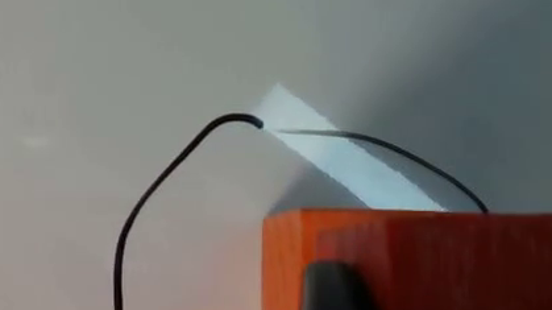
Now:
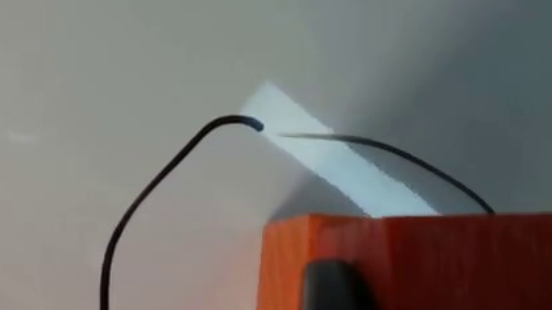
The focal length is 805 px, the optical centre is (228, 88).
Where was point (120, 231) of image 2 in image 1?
[129, 226]
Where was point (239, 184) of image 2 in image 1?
[242, 179]
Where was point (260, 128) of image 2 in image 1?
[260, 125]
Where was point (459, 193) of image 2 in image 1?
[456, 190]
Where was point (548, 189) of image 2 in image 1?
[545, 182]
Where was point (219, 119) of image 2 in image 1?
[221, 117]
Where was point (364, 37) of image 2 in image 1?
[363, 37]
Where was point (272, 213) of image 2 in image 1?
[274, 206]
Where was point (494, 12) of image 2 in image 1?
[491, 11]
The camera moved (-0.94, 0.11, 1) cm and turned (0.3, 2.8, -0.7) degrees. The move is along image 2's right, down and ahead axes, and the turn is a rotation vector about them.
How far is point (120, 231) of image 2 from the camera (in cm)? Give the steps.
In image 1: (129, 226)
Lens distortion: small
Without the rotation = (129, 226) rotated by (-0.3, -2.8, 0.7) degrees = (87, 230)
Parallax in x = 87 − 120 = -33 px
Pixels from centre = 87 − 228 = -141 px
Depth = (focal length × move right − pixels from centre × move ahead) ÷ parallax = (805 × (-0.94) − (-141) × 1) ÷ (-33) = (-756.7 − (-141)) ÷ (-33) = -615.7 ÷ (-33) = 18.7 cm
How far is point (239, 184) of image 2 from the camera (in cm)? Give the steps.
In image 1: (242, 179)
Lens distortion: small
Without the rotation = (242, 179) rotated by (-0.3, -2.8, 0.7) degrees = (202, 183)
Parallax in x = 202 − 239 = -37 px
Pixels from centre = 202 − 228 = -26 px
Depth = (focal length × move right − pixels from centre × move ahead) ÷ parallax = (805 × (-0.94) − (-26) × 1) ÷ (-37) = (-756.7 − (-26)) ÷ (-37) = -730.7 ÷ (-37) = 19.7 cm
